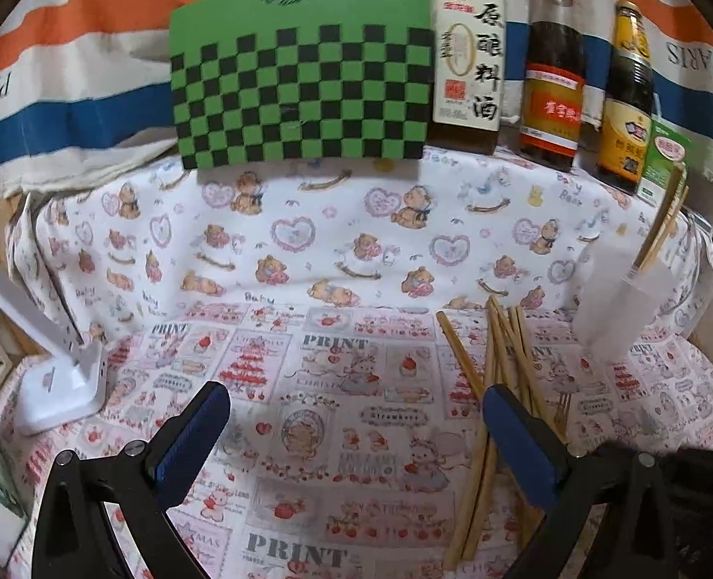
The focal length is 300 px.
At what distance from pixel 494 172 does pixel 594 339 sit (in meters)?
0.185

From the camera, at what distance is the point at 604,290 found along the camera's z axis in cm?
20.0

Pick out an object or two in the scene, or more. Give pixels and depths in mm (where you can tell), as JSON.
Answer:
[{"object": "green carton", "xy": [664, 161]}, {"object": "green checkered board", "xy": [302, 77], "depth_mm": 145}, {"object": "translucent white cup", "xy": [620, 299]}]

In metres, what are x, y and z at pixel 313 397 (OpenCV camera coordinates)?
(-0.030, 0.074, 0.195)

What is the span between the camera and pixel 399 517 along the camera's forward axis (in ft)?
0.411

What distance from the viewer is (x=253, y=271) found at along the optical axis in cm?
25.5

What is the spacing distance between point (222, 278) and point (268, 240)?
6.5 centimetres

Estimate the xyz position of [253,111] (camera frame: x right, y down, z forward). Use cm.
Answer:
(-6.5, -11.4, 15.7)

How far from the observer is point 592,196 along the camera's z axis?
0.201 metres

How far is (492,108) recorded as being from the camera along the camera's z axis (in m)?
0.193

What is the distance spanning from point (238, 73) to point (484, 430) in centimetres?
28.0

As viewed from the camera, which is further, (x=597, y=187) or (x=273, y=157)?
(x=597, y=187)

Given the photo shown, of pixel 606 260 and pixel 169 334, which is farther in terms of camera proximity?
pixel 169 334

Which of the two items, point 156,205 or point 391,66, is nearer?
point 391,66

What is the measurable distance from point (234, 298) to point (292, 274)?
68mm

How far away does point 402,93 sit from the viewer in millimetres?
152

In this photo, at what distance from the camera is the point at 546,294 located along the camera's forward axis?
0.268 meters

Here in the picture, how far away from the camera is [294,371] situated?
214 millimetres
